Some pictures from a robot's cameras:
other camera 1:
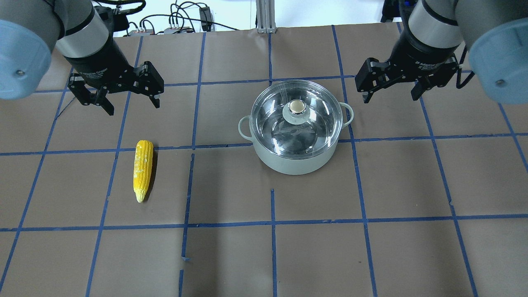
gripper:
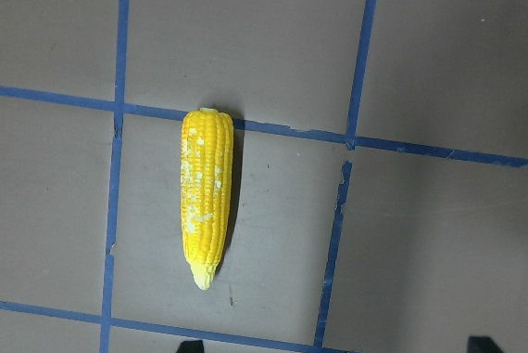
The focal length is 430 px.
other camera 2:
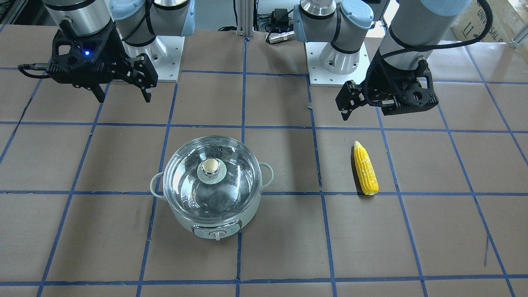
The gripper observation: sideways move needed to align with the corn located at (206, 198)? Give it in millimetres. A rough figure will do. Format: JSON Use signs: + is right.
{"right_mm": -102}
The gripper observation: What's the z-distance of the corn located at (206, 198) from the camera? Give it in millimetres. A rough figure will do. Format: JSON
{"result_mm": 406}
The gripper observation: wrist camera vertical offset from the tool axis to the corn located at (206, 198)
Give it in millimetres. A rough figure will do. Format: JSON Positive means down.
{"down_mm": -25}
